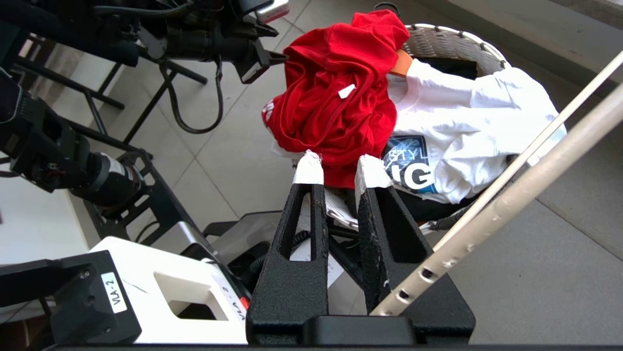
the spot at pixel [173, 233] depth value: 66 centimeters.
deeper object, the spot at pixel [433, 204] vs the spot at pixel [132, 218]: The spot at pixel [132, 218].
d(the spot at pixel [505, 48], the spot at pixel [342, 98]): 52 centimeters.
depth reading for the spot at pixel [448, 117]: 45 centimeters.
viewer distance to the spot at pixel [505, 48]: 74 centimeters.
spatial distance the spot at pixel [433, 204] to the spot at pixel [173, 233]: 51 centimeters.
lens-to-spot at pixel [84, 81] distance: 136 centimeters.
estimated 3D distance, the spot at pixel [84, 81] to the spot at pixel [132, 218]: 100 centimeters.
